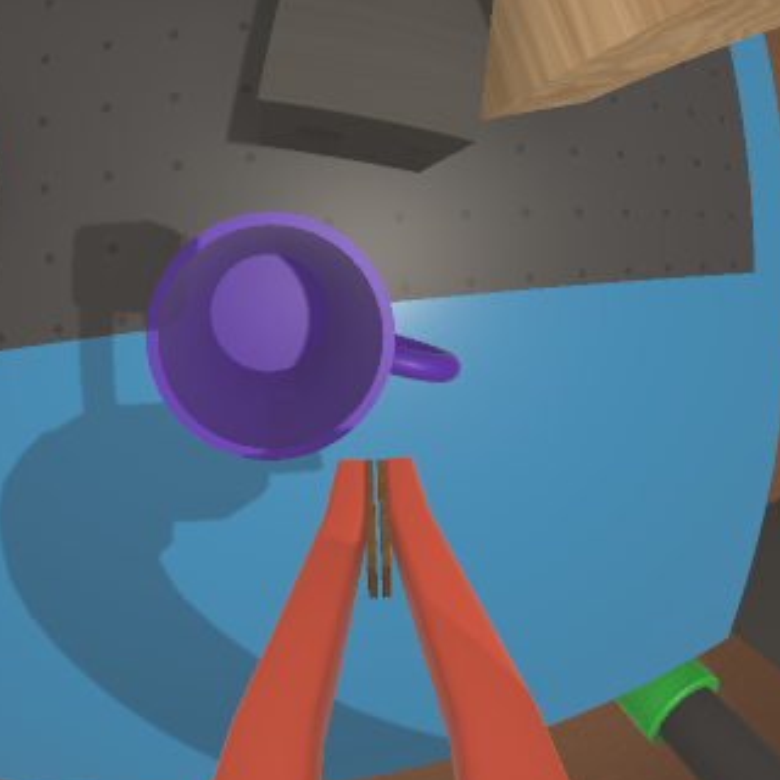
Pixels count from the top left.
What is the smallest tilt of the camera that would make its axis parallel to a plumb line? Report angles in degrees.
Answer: 20°
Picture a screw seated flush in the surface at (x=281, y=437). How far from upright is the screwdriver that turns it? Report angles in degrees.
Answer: 87°
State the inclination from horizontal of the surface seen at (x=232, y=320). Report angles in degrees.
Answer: 0°
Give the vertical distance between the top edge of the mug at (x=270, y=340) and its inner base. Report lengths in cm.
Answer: 8.1 centimeters
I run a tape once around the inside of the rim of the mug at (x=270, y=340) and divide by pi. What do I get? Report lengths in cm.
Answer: 6.7 centimeters
